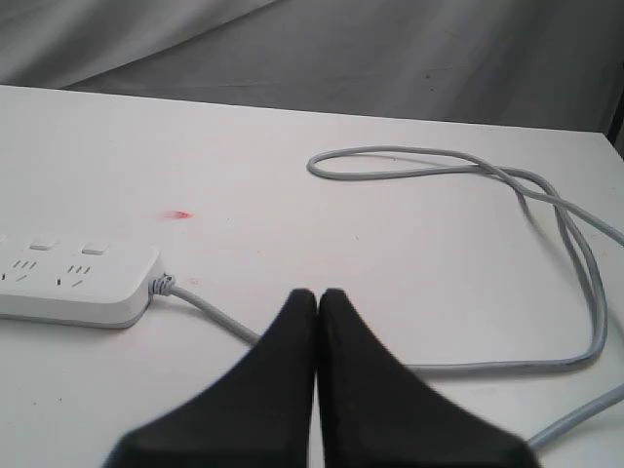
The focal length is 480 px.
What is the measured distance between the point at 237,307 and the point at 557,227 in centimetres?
32.0

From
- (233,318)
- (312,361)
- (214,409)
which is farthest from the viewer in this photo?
(233,318)

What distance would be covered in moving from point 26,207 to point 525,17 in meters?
1.080

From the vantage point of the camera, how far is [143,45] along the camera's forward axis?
1.138m

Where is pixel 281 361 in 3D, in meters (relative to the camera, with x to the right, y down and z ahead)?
(-0.005, 0.025, 0.081)

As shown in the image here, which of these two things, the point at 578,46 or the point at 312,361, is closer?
the point at 312,361

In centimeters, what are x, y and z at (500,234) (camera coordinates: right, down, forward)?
(18.0, 1.9, 46.0)

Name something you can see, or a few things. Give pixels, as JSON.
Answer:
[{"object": "cord", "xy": [211, 309]}]

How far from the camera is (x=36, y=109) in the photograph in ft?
2.180

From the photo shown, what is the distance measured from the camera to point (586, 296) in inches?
15.47

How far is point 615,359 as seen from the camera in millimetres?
341

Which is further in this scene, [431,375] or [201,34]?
[201,34]

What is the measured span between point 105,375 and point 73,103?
50.0 cm

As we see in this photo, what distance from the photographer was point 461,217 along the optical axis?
0.480m

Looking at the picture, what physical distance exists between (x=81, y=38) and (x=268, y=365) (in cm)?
124.1

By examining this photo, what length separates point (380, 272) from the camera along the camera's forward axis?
16.06 inches

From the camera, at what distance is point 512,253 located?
1.429 feet

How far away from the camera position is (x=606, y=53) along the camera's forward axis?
3.656ft
